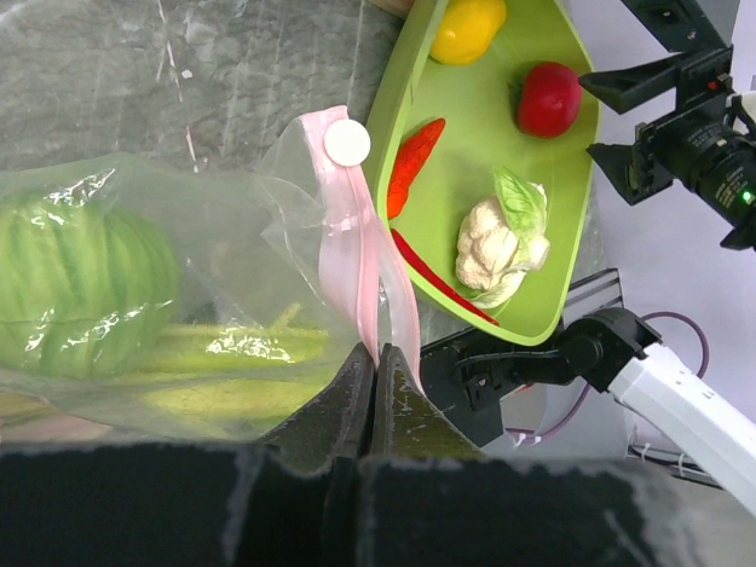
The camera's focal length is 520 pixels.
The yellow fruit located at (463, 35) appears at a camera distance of 0.489 m.
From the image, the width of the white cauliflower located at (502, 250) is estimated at 0.086 m.
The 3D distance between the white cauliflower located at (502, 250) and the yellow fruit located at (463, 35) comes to 0.206 m.
